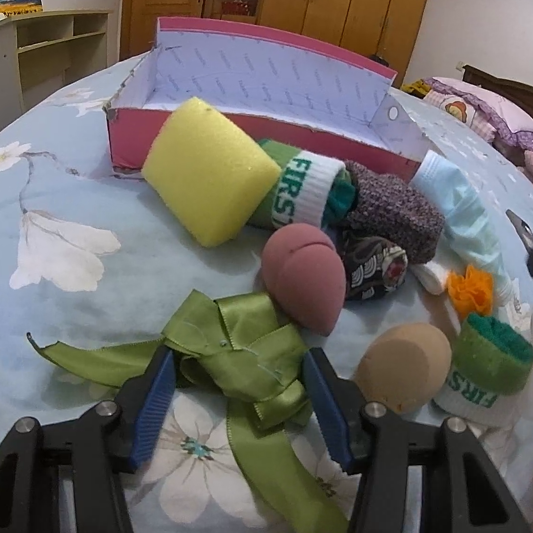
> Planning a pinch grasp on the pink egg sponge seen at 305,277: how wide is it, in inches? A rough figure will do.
roughly 2 in
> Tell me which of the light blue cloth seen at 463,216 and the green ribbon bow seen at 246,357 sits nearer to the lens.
the green ribbon bow
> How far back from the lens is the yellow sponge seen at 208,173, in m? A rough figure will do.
roughly 0.13 m
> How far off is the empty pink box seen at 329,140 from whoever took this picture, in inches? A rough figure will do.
roughly 7 in
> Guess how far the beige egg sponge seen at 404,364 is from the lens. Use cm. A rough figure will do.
roughly 10 cm
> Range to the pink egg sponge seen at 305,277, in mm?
roughly 120 mm
